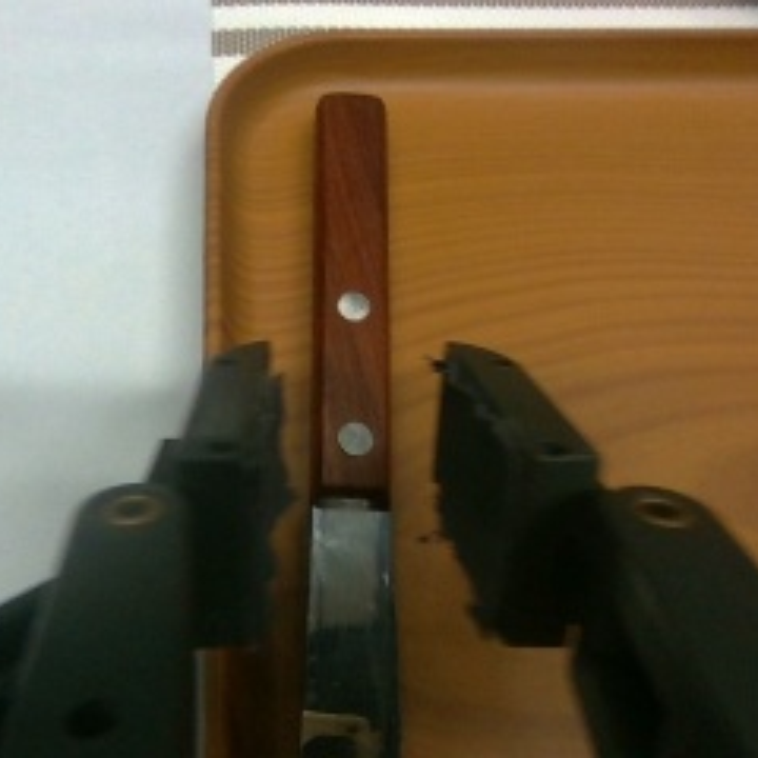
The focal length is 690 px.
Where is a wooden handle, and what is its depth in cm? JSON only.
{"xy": [352, 339], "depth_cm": 12.7}
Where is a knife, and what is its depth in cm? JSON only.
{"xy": [352, 712], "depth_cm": 8.2}
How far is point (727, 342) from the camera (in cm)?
14.1
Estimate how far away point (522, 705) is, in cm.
10.6
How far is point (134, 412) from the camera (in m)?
0.131
